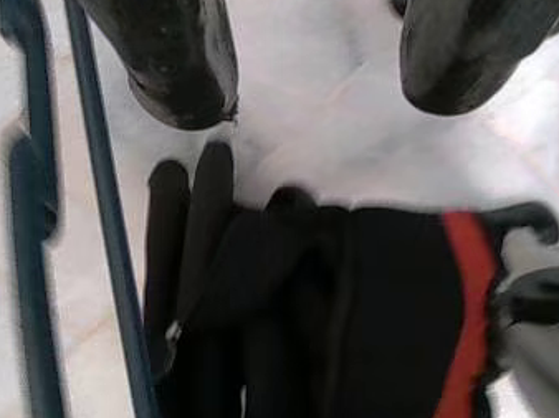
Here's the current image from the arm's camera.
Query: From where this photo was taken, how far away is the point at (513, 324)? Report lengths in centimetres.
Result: 39.3
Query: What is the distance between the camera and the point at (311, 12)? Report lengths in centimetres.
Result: 73.1
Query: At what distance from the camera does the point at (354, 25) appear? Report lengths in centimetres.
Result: 73.3
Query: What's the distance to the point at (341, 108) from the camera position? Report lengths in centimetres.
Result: 75.3
